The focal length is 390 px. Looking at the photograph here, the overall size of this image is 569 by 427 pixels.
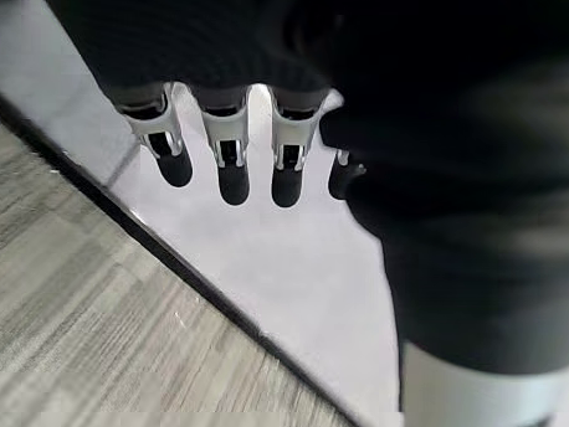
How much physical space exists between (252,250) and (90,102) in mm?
354

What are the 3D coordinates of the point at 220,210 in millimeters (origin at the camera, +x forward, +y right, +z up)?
(662, -110, 4)

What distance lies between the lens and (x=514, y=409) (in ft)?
0.239

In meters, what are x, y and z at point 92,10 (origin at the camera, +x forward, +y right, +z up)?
(0.077, -0.036, 0.038)

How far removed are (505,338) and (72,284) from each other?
674 millimetres

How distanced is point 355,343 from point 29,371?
0.549m

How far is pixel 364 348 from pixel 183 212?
43.0 cm

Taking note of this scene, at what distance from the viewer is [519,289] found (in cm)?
6.2

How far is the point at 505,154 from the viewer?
58 millimetres

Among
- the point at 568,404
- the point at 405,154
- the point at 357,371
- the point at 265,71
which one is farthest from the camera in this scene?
the point at 357,371

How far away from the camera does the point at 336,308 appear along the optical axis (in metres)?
0.703

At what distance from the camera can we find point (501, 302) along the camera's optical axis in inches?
2.51

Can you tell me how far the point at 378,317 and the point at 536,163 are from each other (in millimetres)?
665

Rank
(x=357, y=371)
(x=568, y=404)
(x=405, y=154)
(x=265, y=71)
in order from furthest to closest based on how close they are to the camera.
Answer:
(x=357, y=371)
(x=568, y=404)
(x=265, y=71)
(x=405, y=154)

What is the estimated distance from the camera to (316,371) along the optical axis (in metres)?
0.837

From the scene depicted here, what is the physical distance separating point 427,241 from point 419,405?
0.042 meters

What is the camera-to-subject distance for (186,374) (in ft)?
2.242

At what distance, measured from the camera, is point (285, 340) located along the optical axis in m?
0.810

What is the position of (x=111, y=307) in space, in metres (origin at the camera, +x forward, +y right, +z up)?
(0.639, -0.296, -0.160)

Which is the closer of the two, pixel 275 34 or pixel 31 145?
pixel 275 34

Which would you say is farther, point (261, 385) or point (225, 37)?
point (261, 385)

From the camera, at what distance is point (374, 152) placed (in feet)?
0.222

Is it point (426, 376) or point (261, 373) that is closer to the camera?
point (426, 376)
